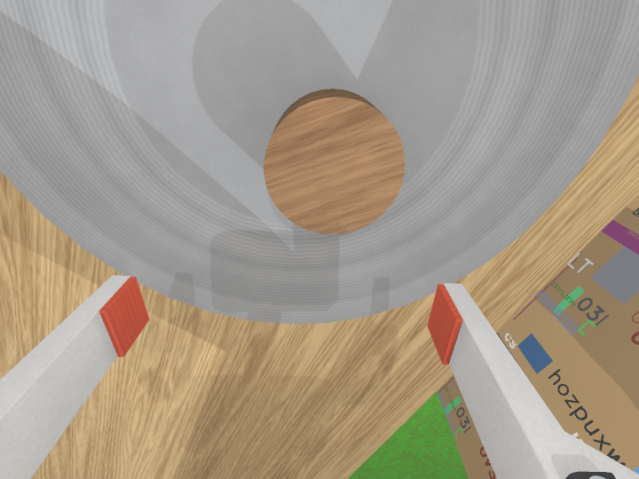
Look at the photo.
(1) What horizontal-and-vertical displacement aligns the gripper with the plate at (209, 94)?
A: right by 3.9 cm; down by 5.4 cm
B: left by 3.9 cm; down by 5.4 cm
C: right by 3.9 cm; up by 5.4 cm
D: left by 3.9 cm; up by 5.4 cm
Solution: D: left by 3.9 cm; up by 5.4 cm
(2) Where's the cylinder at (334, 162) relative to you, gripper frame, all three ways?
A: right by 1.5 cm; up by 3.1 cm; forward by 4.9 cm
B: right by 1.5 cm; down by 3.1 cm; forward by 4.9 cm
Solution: A: right by 1.5 cm; up by 3.1 cm; forward by 4.9 cm
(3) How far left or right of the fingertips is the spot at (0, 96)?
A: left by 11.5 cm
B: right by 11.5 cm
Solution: A: left by 11.5 cm
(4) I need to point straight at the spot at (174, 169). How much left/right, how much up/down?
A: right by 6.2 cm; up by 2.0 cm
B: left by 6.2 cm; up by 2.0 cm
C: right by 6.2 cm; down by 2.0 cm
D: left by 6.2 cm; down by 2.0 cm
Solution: B: left by 6.2 cm; up by 2.0 cm
